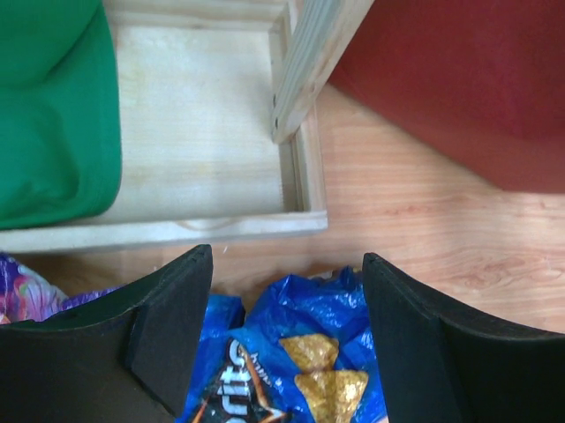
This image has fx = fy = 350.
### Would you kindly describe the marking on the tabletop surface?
It has a light brown wood-grain pattern.

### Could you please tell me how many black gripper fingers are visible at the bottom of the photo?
Two black gripper fingers are visible.

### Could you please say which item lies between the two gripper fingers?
A blue snack packet with pictures of chips on it lies between the gripper fingers.

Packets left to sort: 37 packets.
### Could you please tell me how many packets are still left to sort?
37 packets

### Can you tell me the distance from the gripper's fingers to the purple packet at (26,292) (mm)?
188

